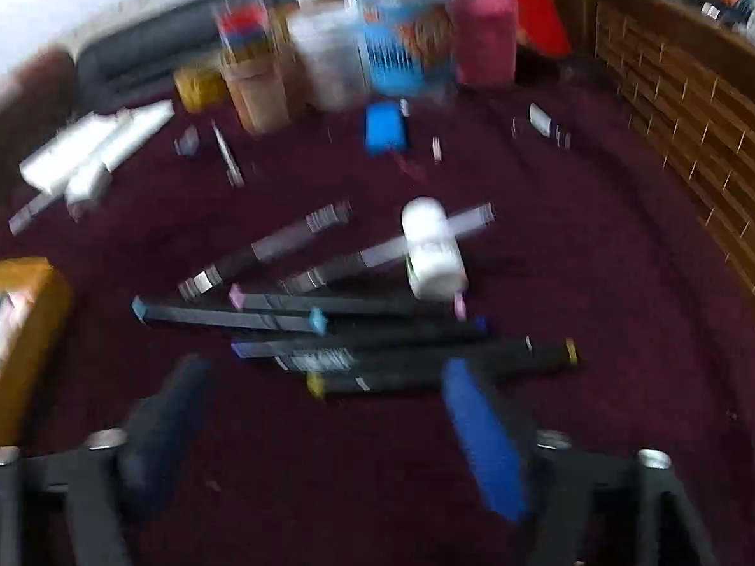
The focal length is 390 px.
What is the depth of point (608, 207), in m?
0.241
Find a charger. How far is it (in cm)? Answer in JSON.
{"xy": [88, 184], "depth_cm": 39.8}
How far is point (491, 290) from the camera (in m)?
0.224
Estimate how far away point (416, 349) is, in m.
0.200
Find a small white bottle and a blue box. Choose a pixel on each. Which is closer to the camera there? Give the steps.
Small white bottle: at (431, 249), depth ≈ 21.7 cm
Blue box: at (386, 127), depth ≈ 34.3 cm
Compare the depths: 21.7 < 34.3
Closer to the camera: small white bottle
